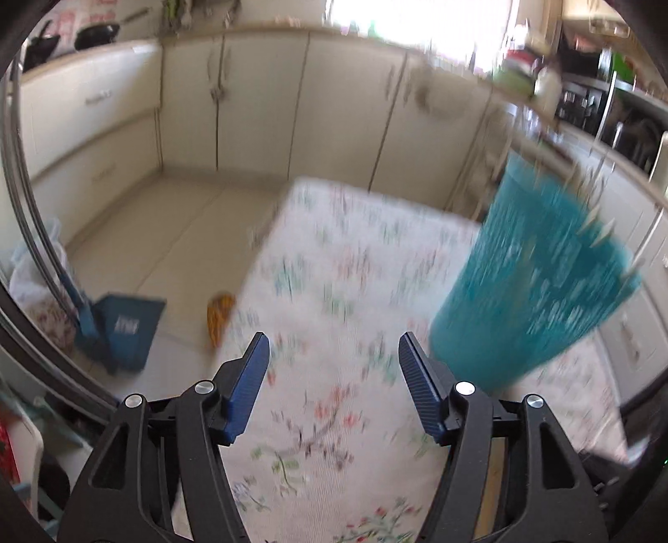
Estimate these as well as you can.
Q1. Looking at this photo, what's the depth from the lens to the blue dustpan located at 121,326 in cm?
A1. 52.4 centimetres.

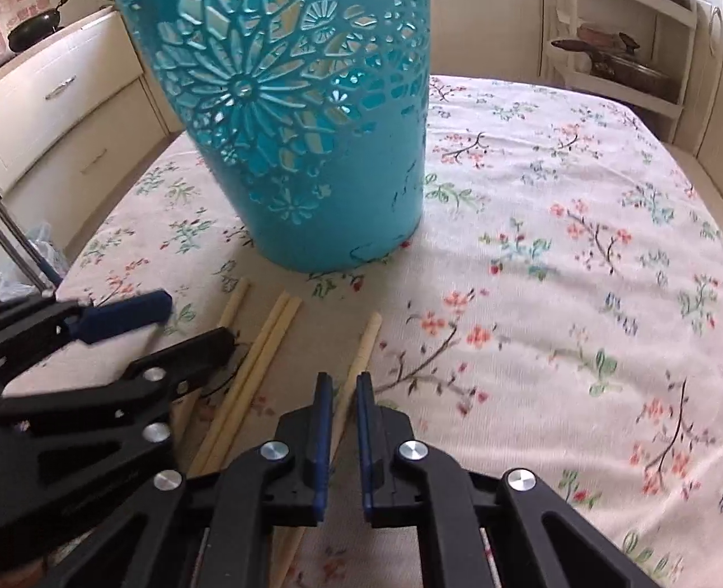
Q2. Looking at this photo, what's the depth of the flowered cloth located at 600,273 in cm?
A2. 15.3 centimetres.

